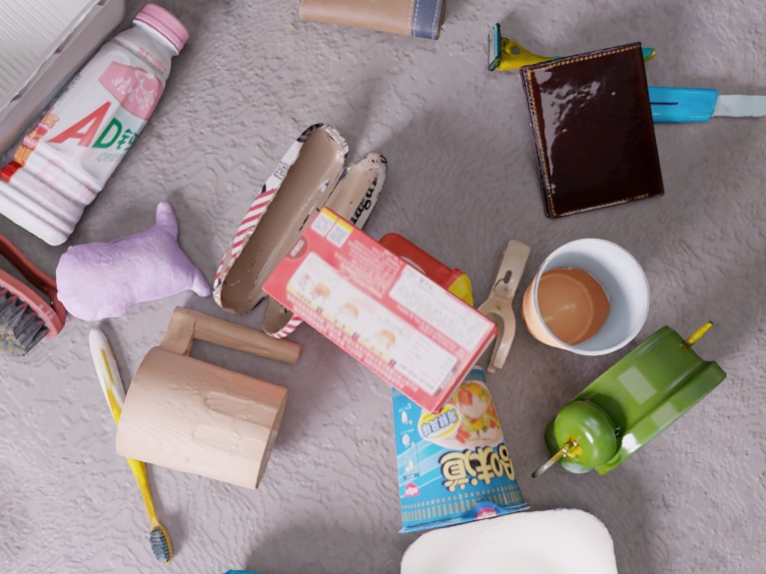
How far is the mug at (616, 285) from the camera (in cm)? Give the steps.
Edge pixels: (522, 297), (650, 297)
Real span: about 9.3 cm
Span in the image = 650 - 522 = 128 px
Focal length: about 920 px
Distance from the camera = focal length * real span / span in the image = 920 * 9.3 / 128 = 66.8 cm
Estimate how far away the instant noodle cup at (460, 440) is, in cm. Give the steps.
Edge pixels: (474, 369), (504, 515)
Real span: about 11.0 cm
Span in the image = sqrt((504 - 474)^2 + (515 - 369)^2) = 149 px
Distance from the camera = focal length * real span / span in the image = 920 * 11.0 / 149 = 67.9 cm
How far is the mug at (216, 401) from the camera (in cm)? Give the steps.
Edge pixels: (224, 320), (182, 472)
Real span: about 11.8 cm
Span in the image = sqrt((224 - 182)^2 + (472 - 320)^2) = 158 px
Distance from the camera = focal length * real span / span in the image = 920 * 11.8 / 158 = 68.7 cm
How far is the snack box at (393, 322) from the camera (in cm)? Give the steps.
Edge pixels: (292, 247), (469, 373)
Real span: about 15.1 cm
Span in the image = sqrt((469 - 292)^2 + (373 - 247)^2) = 217 px
Distance from the camera = focal length * real span / span in the image = 920 * 15.1 / 217 = 64.0 cm
